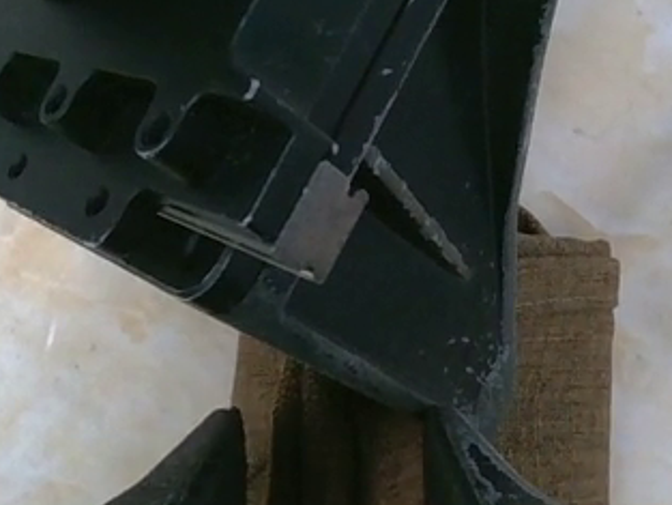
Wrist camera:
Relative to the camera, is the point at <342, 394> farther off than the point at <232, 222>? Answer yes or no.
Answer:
yes
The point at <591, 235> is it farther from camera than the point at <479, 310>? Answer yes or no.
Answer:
yes
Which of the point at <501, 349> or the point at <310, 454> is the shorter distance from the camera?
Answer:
the point at <501, 349>
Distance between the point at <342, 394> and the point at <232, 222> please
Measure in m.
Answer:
0.112m
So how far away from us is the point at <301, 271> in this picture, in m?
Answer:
0.080m
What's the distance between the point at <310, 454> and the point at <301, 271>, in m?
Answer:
0.108m
